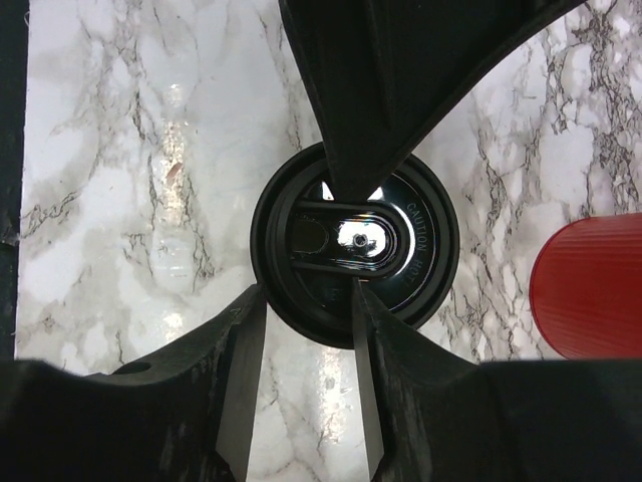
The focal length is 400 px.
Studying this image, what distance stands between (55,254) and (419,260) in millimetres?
221

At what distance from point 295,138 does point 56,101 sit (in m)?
0.15

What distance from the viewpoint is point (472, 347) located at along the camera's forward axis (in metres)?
0.27

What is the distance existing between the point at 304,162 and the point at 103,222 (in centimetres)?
15.5

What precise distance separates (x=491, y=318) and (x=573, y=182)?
0.373 feet

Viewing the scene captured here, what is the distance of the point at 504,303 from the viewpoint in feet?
0.88

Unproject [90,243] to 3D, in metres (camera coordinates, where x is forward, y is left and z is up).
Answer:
(0.244, 0.145, 0.000)

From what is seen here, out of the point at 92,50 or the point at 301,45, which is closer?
the point at 301,45

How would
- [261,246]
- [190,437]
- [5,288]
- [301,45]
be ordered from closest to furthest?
[190,437]
[301,45]
[261,246]
[5,288]

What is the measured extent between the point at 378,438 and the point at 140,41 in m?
0.27

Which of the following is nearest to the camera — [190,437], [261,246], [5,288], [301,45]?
[190,437]

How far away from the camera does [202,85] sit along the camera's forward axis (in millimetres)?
252

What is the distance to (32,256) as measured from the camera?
0.788ft

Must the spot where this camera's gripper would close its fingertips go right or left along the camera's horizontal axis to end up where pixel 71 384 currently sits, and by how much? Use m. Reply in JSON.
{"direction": "left", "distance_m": 0.020}

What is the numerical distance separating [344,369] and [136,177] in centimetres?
18.1

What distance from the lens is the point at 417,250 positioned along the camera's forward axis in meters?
0.16

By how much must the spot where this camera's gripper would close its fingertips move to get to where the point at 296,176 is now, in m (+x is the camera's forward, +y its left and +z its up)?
(0.009, 0.005, 0.046)

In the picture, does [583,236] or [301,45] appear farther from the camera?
[583,236]

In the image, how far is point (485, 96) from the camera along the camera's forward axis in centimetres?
27.1

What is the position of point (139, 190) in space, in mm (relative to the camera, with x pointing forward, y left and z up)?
(247, 116, 33)

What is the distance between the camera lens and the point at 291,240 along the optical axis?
0.15m

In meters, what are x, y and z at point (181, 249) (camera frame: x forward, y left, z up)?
(0.249, 0.090, -0.004)

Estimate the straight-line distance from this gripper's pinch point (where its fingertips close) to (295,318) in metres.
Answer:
0.01

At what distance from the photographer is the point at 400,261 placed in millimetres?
157

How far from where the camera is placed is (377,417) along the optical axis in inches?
3.12

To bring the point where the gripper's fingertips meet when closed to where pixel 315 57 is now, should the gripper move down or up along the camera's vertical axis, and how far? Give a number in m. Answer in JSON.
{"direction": "up", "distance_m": 0.073}
